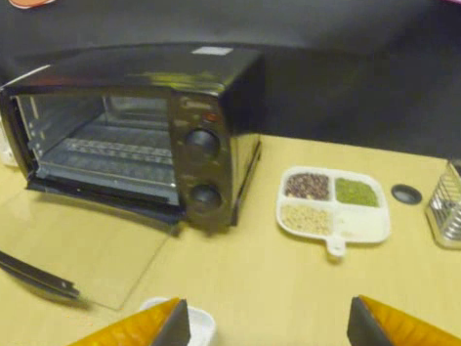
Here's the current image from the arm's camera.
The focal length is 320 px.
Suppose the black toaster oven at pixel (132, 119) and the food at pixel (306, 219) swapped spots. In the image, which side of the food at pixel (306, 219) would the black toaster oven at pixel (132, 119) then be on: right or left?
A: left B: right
B
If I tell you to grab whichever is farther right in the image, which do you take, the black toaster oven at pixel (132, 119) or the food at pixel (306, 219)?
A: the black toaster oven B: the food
B
